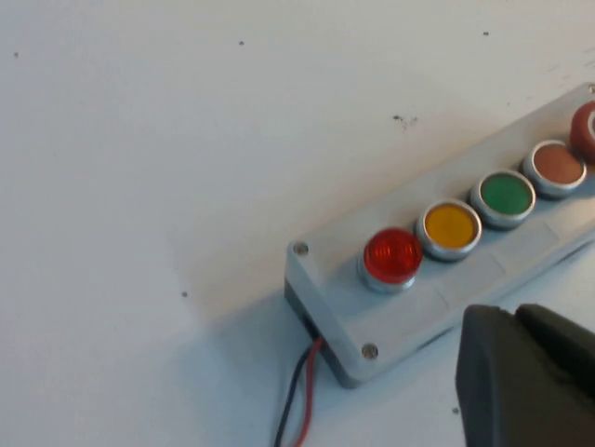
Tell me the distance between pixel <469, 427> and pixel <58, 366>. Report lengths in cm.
25.1 cm

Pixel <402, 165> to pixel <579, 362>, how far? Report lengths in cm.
27.8 cm

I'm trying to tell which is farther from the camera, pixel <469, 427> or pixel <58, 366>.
pixel <58, 366>

